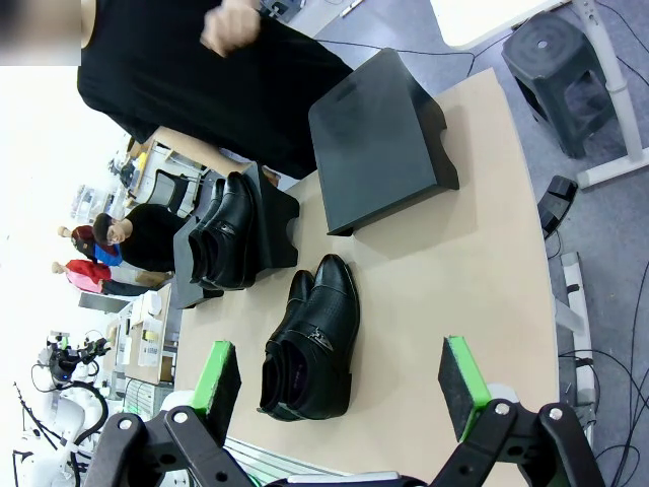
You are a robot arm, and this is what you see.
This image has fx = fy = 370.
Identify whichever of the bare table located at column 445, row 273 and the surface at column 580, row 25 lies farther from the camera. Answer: surface at column 580, row 25
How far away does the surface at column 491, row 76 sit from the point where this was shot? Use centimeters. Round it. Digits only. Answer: 49
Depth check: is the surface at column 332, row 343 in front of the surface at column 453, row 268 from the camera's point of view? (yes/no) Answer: No.
